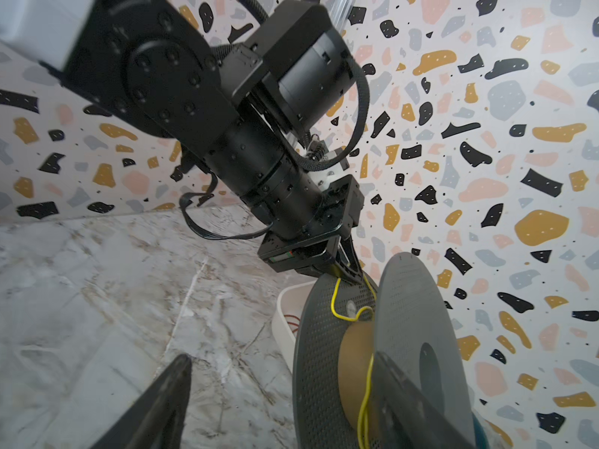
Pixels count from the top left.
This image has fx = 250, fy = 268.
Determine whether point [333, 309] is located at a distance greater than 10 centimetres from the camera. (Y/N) Y
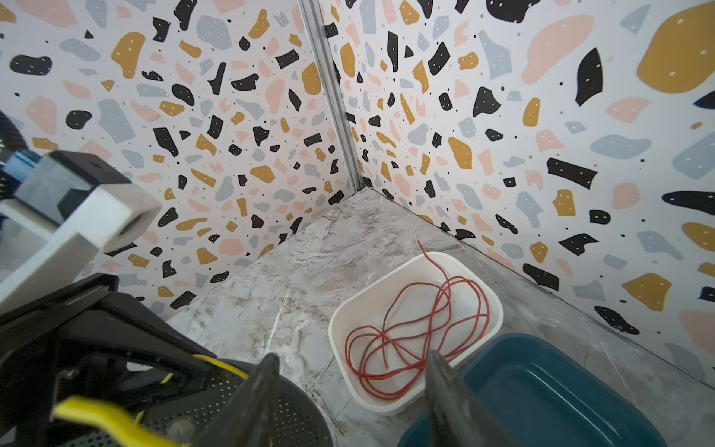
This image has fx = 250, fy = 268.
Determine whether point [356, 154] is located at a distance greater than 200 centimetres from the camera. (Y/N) N
